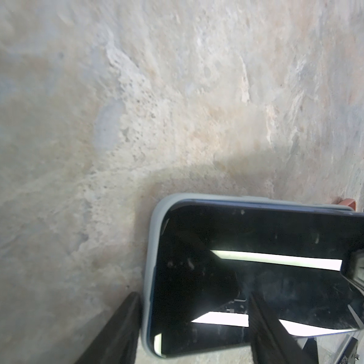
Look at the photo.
Is the pale blue-grey phone case @ (153, 252) located on the left relative to the gripper in this image? True or false?
=> True
How far forward must the end effector still travel before its fingertips draw even with the pale blue-grey phone case @ (153, 252), in millimetres? Leave out the unit.
=> 8
tell me up or down in the wrist image to point at the pale blue-grey phone case @ (153, 252)
=> up
